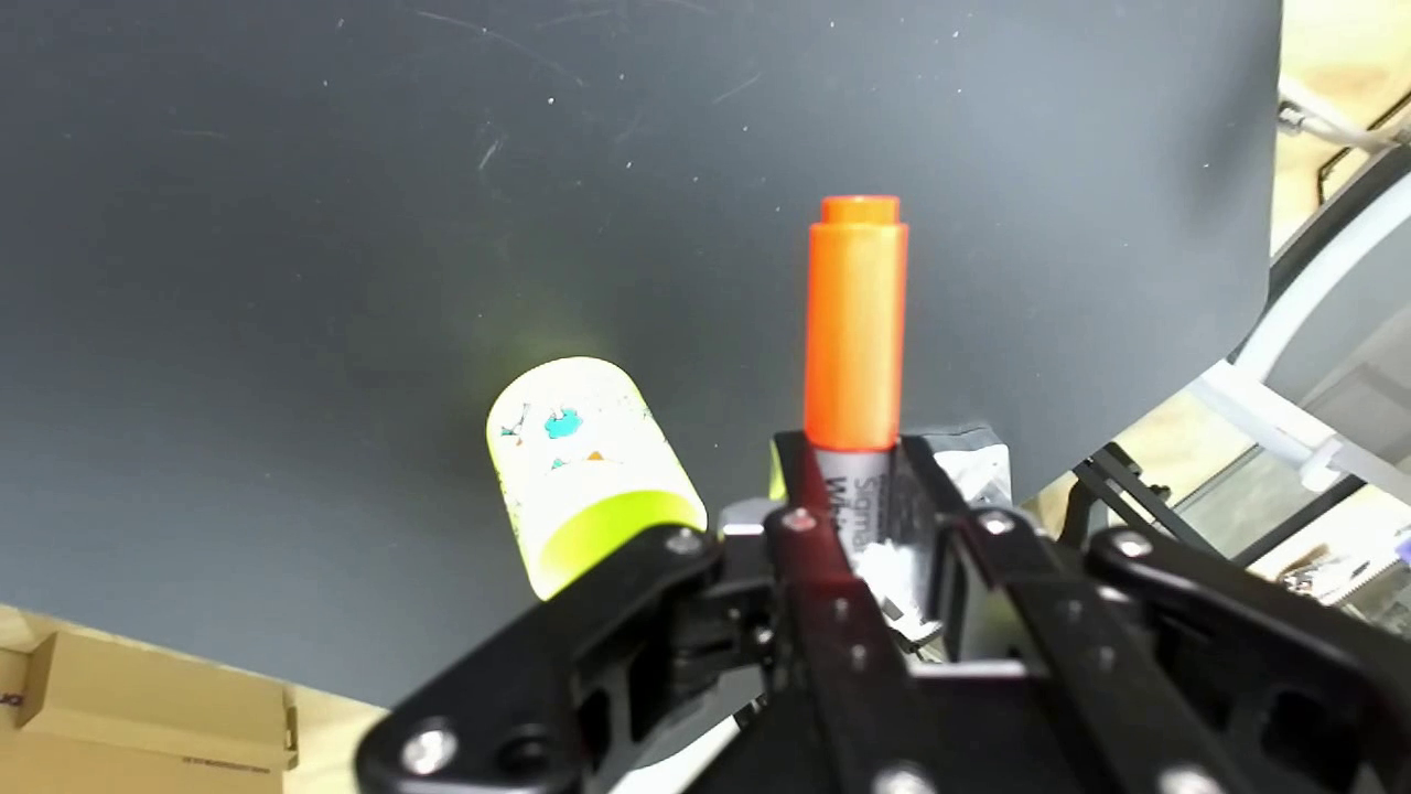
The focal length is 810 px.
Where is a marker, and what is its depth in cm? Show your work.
Pixel: (860, 233)
Edges: (805, 378), (901, 382)
Apparent size = sqrt((901 - 805)^2 + (382 - 378)^2) = 96 px
True size: about 1.9 cm
Depth = focal length * true size / apparent size = 810 * 1.9 / 96 = 16.0 cm
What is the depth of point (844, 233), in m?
0.15
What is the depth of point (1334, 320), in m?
1.27
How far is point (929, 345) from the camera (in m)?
0.52
